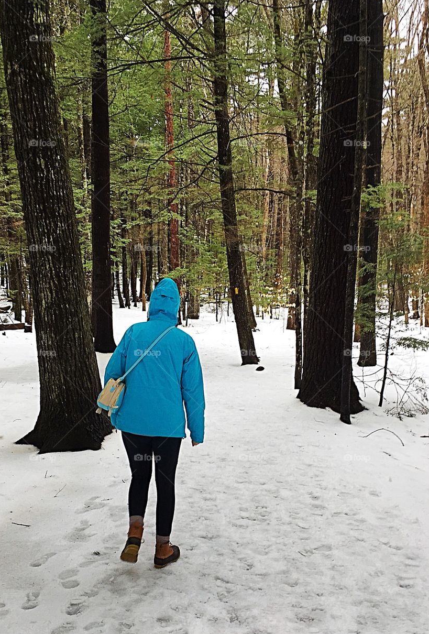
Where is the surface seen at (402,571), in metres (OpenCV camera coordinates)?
(1.42, 1.93, 3.30)

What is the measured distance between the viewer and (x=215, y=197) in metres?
13.0

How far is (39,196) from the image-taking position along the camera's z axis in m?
5.54

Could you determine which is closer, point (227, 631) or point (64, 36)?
point (227, 631)

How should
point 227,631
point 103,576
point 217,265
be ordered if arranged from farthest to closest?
1. point 217,265
2. point 103,576
3. point 227,631

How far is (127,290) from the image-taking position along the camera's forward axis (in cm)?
3019

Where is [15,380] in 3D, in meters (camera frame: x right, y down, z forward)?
(-4.29, 1.36, 9.52)

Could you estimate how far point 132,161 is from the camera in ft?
48.8

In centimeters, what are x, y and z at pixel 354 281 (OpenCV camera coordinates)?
(211, -53, 662)

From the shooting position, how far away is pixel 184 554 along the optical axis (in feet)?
11.6

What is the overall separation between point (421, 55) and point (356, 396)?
17.1 m

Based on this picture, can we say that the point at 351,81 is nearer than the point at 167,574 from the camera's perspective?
No

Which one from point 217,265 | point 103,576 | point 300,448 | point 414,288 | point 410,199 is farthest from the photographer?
point 410,199

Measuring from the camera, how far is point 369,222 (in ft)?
33.0

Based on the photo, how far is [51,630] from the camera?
8.75 ft

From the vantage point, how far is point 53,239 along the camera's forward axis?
18.5 feet

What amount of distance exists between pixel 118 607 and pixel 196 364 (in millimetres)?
1700

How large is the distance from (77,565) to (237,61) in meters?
9.34

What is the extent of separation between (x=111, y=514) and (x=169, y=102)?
12.6 meters

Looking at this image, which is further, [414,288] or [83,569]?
[414,288]

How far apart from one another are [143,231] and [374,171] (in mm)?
17835

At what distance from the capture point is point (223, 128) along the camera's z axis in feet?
35.4

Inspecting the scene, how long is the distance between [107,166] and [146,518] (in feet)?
30.1
